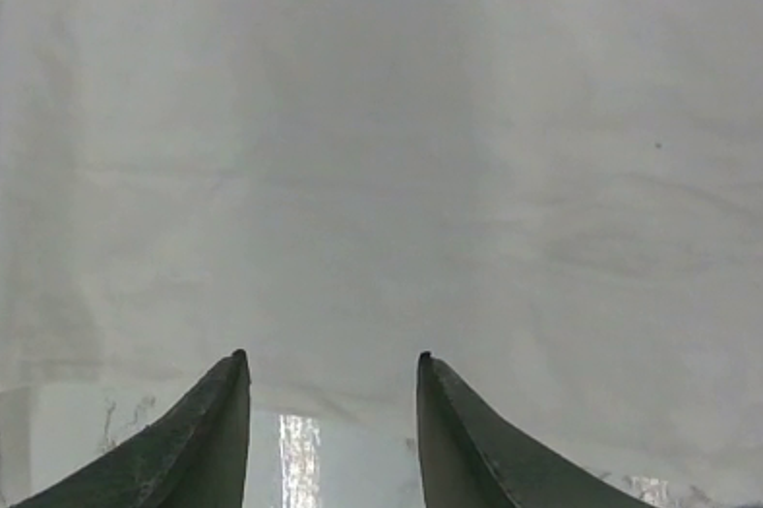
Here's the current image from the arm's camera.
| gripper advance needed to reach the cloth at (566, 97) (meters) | 0.164 |
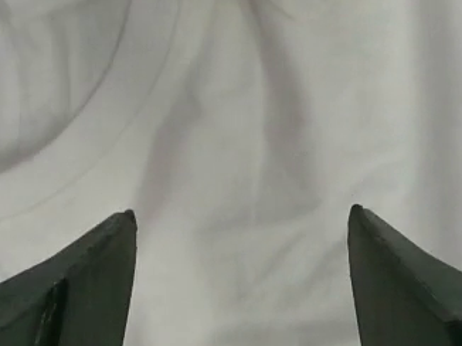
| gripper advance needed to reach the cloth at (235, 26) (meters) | 0.103 |
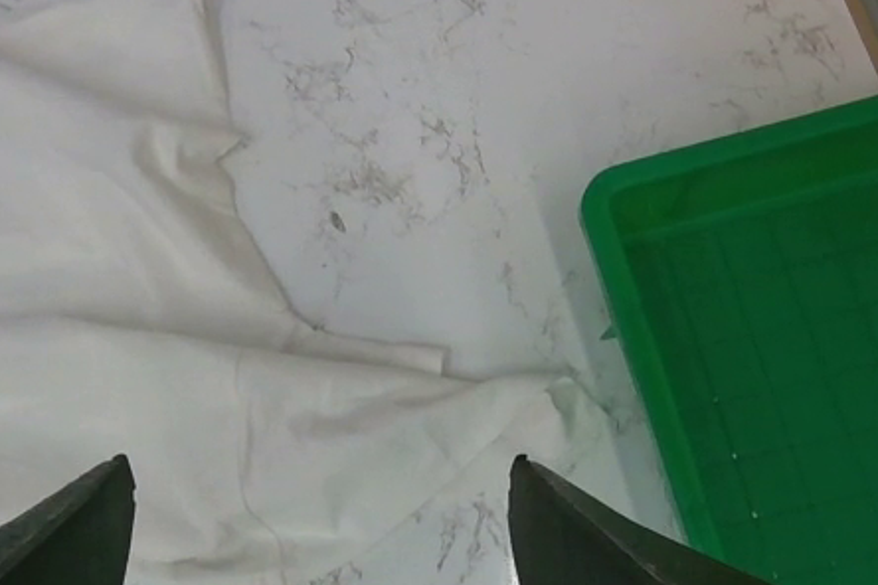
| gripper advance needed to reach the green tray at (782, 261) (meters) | 0.196 |
